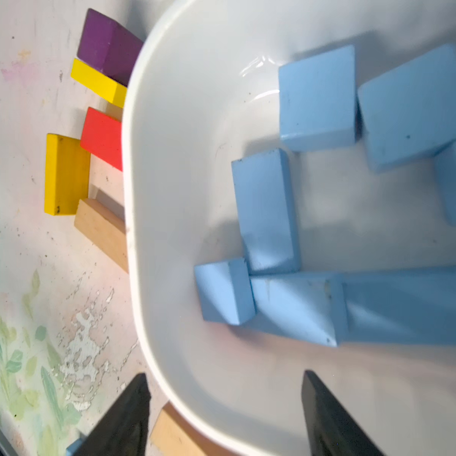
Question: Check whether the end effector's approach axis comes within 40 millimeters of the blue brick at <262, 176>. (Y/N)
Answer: N.

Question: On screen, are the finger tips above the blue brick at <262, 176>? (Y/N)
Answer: N.

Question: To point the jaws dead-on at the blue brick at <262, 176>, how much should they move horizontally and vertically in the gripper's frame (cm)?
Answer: Right: 2.1 centimeters and up: 5.4 centimeters.

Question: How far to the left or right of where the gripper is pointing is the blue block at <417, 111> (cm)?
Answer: Right: 7.0 centimeters.

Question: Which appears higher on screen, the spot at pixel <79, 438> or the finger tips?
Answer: The finger tips.

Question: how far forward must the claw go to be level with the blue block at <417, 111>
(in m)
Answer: 0.039 meters.

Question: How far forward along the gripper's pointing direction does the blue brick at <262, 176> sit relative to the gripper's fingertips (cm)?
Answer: 7.1 centimeters.

